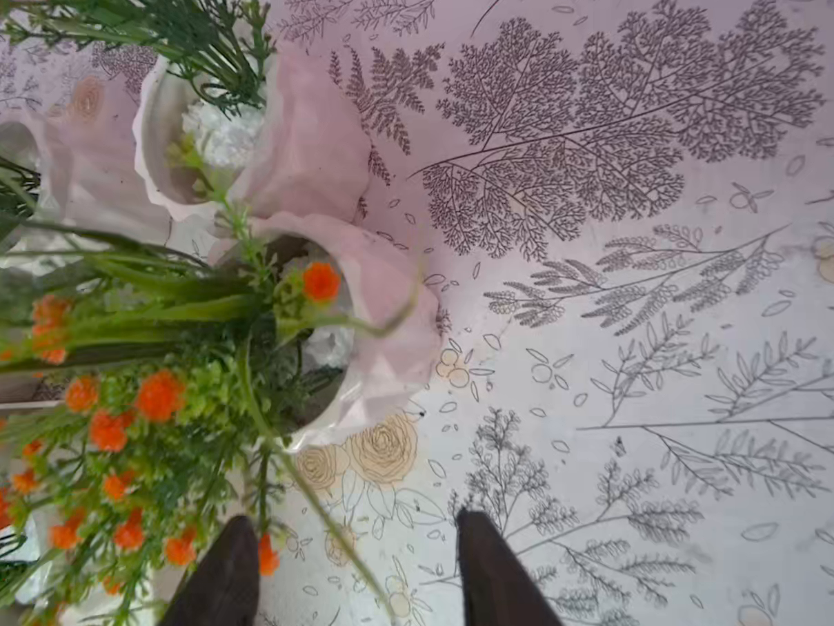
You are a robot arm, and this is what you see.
How far should the end effector advance along its axis to be level with the orange-flowered pot seen at column 374, row 334, in centimeters? Just the number.
Answer:
7.2
In the gripper frame, how far must I translate up or down so I'm aligned with the orange-flowered pot seen at column 374, row 334, in centimeters?
Answer:
up by 0.2
